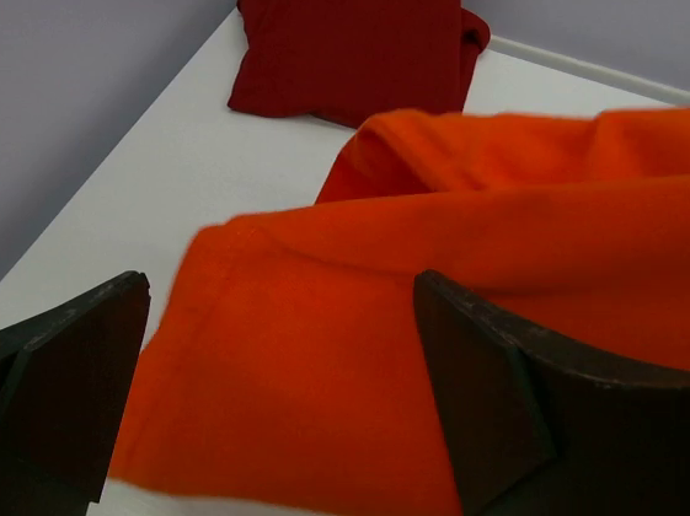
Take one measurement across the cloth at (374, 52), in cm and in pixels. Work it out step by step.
Real size ≈ 26.7 cm
Endpoints: (247, 54), (481, 51)
Size in the image = √((481 - 247)² + (54 - 51)²) = 234 px
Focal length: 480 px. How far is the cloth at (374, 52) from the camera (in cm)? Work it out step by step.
Distance = focal length · real size / size in the image = 480 · 26.7 / 234 = 54.8 cm
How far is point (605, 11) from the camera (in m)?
0.518
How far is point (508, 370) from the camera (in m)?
0.085
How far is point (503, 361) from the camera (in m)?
0.086
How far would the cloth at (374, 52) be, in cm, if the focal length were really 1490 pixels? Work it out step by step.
Distance = focal length · real size / size in the image = 1490 · 26.7 / 234 = 170.0 cm
